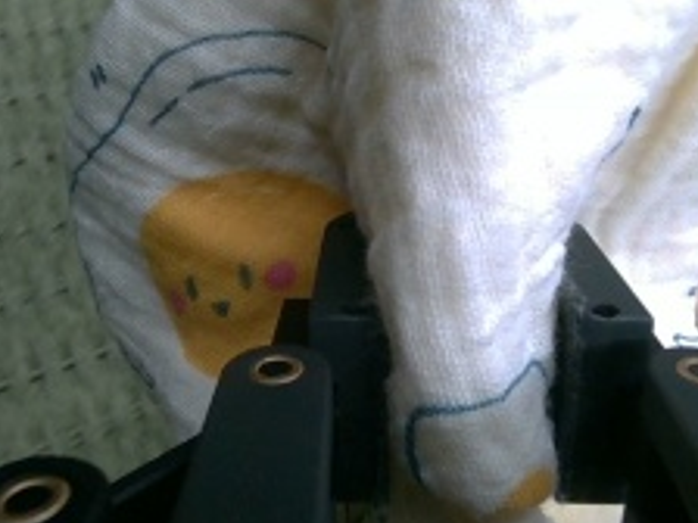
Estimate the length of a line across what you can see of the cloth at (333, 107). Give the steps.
True span ≈ 11.7 cm
Edges: (115, 0), (697, 287)
Apparent span = √((697 - 115)² + (287 - 0)²) = 649 px
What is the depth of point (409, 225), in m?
0.08
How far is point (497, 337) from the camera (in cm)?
7.5
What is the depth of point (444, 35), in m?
0.07
